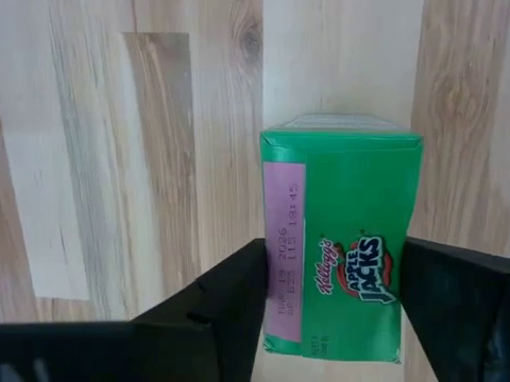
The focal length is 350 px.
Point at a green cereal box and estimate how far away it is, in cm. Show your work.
Location: (340, 159)
Edges: (265, 235), (403, 239)
Size in the image = √((403 - 265)² + (239 - 235)²) = 138 px
Real size ≈ 3.8 cm
Distance from the camera = focal length × real size / size in the image = 350 × 3.8 / 138 = 9.6 cm
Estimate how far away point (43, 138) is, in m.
0.225
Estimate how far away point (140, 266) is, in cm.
24.5
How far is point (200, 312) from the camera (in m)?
0.060
